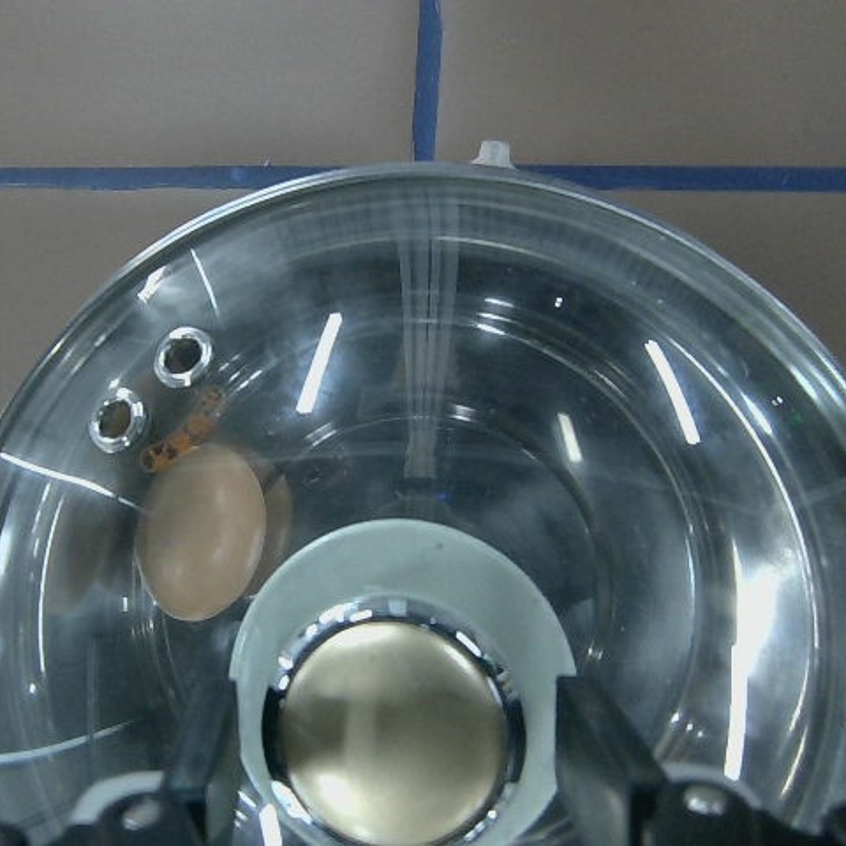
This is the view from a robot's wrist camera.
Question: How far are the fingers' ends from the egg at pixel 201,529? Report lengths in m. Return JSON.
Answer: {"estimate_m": 0.120}

